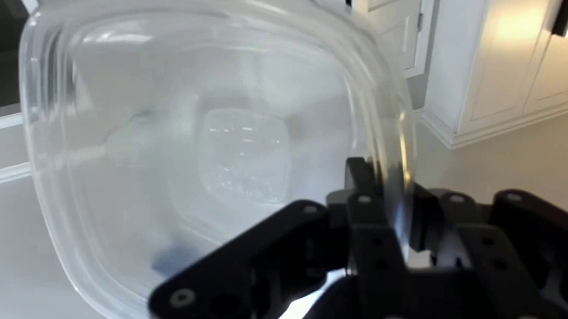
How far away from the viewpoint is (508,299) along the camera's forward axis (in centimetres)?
7.4

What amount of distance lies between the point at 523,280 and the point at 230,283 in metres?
0.064

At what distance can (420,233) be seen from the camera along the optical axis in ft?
0.366

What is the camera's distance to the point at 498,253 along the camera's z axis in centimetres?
9.1

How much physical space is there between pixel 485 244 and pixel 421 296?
0.023 meters

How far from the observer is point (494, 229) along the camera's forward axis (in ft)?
0.324

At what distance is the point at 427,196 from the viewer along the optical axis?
0.127 metres

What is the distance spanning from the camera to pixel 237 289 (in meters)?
0.089

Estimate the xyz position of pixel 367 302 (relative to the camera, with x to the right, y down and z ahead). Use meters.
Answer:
(0.016, 0.028, 0.075)

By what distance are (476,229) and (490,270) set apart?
0.058 ft

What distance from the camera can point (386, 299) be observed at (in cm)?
7.5

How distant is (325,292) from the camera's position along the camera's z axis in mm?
91

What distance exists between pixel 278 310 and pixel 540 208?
8.4cm

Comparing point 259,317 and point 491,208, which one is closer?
point 259,317

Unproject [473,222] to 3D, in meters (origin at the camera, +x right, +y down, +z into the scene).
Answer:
(0.055, 0.018, 0.112)

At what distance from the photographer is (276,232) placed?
108 millimetres

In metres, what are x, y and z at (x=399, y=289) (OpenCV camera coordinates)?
(0.023, 0.026, 0.079)

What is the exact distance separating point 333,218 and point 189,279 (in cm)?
5.1

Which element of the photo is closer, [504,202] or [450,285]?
[450,285]
